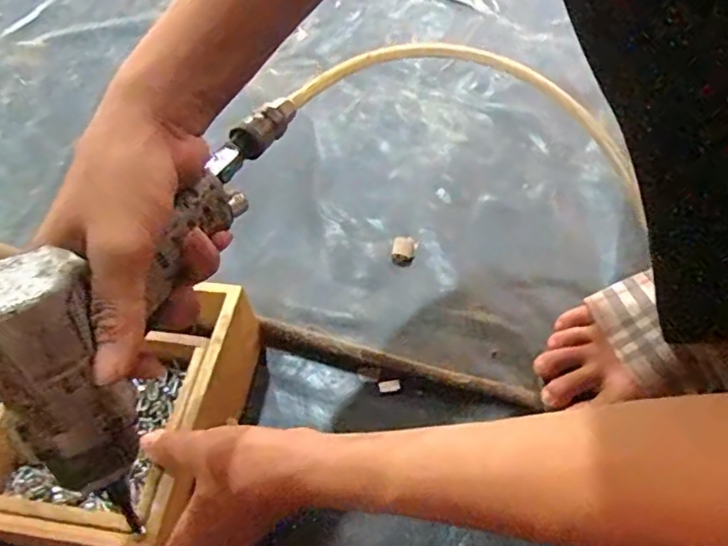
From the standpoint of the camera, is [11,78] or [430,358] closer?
[430,358]

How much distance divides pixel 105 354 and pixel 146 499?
0.15m

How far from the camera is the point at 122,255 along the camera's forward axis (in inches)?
10.06

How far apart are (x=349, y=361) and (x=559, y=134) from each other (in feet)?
1.12

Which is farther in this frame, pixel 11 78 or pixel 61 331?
pixel 11 78

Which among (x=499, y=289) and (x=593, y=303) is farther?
(x=499, y=289)

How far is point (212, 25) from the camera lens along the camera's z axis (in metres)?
0.29

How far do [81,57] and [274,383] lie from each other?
1.932 ft

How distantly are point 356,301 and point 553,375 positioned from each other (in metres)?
0.19

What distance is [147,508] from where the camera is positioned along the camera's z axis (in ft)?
1.16

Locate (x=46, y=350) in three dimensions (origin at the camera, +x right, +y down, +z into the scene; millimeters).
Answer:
(-132, 32, 239)

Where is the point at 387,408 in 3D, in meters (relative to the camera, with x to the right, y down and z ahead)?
(0.019, 0.112, 0.472)

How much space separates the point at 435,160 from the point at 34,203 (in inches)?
17.77

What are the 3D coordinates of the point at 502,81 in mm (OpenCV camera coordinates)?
(164, -227, 677)

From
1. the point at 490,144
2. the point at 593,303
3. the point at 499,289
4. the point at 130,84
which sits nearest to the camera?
the point at 130,84

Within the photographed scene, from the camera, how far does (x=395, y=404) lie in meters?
0.47

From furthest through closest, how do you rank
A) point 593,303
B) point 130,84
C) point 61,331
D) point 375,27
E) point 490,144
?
point 375,27 → point 490,144 → point 593,303 → point 130,84 → point 61,331

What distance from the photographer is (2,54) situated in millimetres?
811

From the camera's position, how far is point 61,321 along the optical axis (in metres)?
0.24

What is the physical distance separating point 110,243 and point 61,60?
2.221 ft

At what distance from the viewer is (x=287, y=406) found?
0.48 metres

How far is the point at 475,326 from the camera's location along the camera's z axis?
50.1 cm

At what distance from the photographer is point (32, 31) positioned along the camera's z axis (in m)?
0.83
